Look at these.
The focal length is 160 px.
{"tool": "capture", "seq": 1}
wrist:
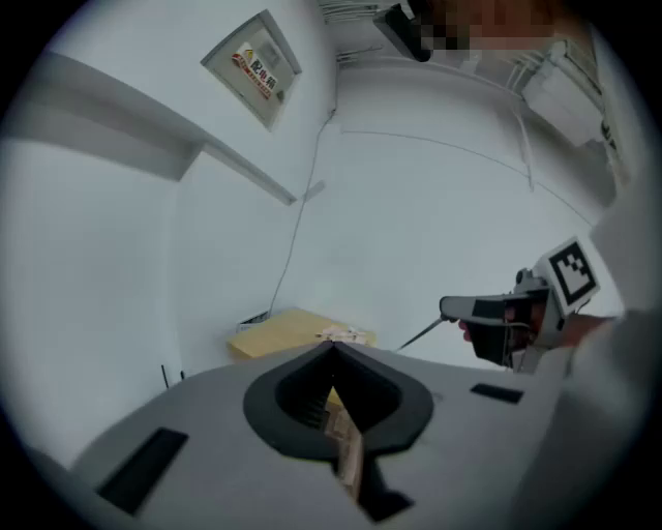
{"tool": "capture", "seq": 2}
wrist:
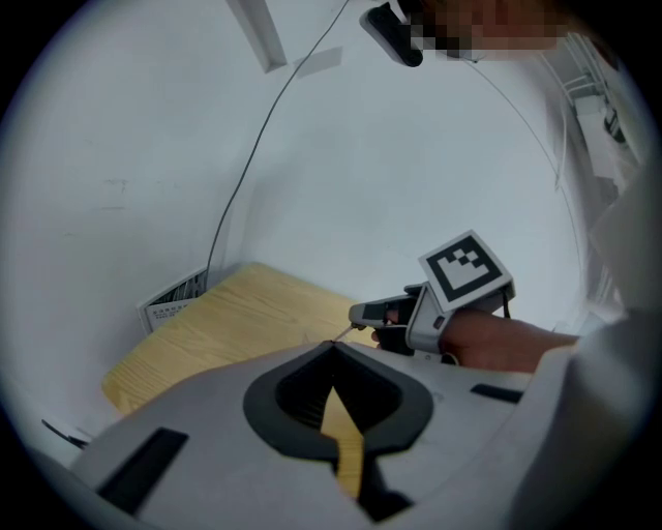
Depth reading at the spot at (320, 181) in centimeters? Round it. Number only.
53
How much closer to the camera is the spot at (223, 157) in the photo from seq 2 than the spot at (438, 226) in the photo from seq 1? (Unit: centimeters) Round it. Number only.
55
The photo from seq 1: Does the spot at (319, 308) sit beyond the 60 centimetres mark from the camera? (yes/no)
yes
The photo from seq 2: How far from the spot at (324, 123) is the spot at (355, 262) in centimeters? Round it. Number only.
55
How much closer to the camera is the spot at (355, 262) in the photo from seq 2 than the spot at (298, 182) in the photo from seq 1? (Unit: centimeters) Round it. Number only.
31
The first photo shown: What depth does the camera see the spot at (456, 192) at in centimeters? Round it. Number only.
87
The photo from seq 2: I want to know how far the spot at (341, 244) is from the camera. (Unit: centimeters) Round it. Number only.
61
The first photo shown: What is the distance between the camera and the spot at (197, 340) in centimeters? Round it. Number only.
50
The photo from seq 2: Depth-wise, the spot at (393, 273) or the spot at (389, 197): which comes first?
spot at (389, 197)
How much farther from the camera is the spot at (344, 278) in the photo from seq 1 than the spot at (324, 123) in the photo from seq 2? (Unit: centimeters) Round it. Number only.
58
